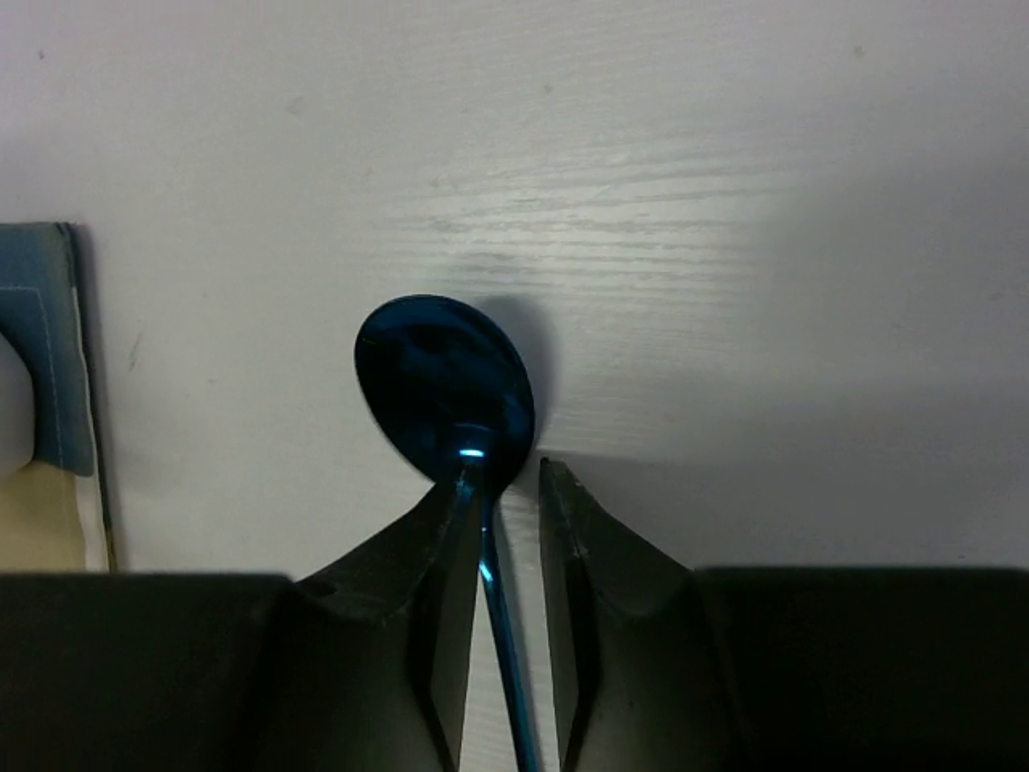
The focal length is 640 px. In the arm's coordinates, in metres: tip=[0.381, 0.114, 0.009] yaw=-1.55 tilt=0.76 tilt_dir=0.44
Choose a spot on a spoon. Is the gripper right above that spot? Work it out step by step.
Spoon: at (444, 381)
Spot straight below the gripper: (509, 472)
Error right in the picture: about -0.012 m
Error up in the picture: about 0.022 m
Picture right, in the arm's axes = (cos(yaw), sin(yaw)) = (cos(-1.55), sin(-1.55)) = (0.021, -1.000)
Picture up, in the arm's axes = (-sin(yaw), cos(yaw)) = (1.000, 0.021)
Move = error right * picture right + error up * picture up = -0.012 * (0.021, -1.000) + 0.022 * (1.000, 0.021) = (0.022, 0.012) m
New position = tip + move = (0.381, 0.114) + (0.022, 0.012) = (0.403, 0.126) m
Length of the move = sqrt(0.022^2 + 0.012^2) = 0.025 m
Lined up (within 0.02 m)? 0.025 >= 0.02, so no
